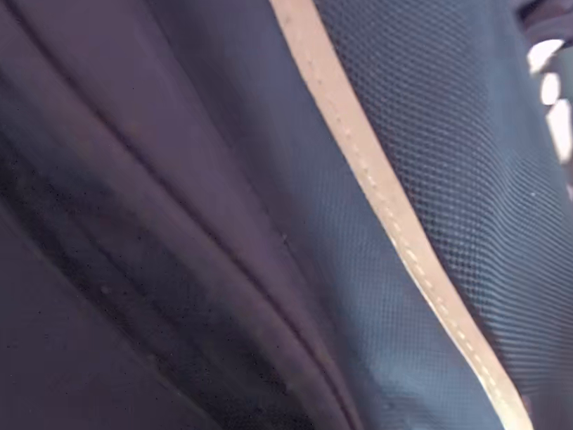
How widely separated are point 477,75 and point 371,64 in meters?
0.030

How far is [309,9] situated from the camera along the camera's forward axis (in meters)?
0.075

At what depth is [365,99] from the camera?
0.085 metres

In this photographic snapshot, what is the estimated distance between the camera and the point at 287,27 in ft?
0.243

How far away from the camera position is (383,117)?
0.088 metres

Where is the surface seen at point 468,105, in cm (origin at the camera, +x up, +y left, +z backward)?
(2.2, -4.0, -9.8)

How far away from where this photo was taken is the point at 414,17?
0.085m

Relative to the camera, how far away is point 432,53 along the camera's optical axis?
8.9 cm

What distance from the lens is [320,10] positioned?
7.6 cm

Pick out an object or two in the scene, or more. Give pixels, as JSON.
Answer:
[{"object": "student bag", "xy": [73, 155]}]

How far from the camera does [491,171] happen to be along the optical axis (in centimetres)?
10.6

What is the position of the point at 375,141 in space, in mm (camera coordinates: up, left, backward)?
(13, -17, -88)
